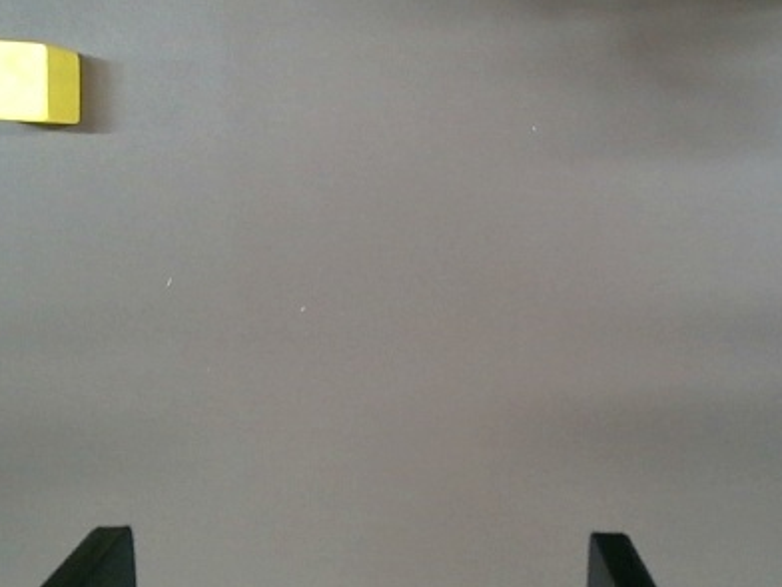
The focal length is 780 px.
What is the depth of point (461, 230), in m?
0.545
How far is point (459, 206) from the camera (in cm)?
54.3
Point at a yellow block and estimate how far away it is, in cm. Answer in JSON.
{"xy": [22, 78], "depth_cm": 48.4}
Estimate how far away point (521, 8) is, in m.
0.522
